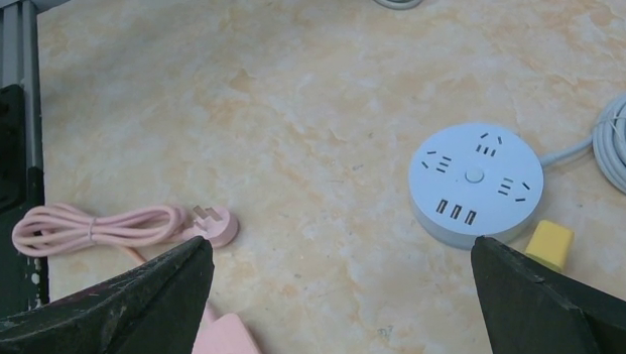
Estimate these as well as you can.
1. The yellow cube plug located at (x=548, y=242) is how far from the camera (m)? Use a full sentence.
From where the picture was taken, the yellow cube plug located at (x=548, y=242) is about 0.292 m away.
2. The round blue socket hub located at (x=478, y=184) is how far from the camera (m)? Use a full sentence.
From where the picture was taken, the round blue socket hub located at (x=478, y=184) is about 0.341 m away.
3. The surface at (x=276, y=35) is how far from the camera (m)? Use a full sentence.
From where the picture was taken, the surface at (x=276, y=35) is about 0.543 m away.
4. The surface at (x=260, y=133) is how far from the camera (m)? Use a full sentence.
From where the picture was taken, the surface at (x=260, y=133) is about 0.466 m away.
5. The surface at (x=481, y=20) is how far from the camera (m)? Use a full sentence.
From where the picture was taken, the surface at (x=481, y=20) is about 0.475 m away.
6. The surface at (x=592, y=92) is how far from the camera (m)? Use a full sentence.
From where the picture was taken, the surface at (x=592, y=92) is about 0.392 m away.
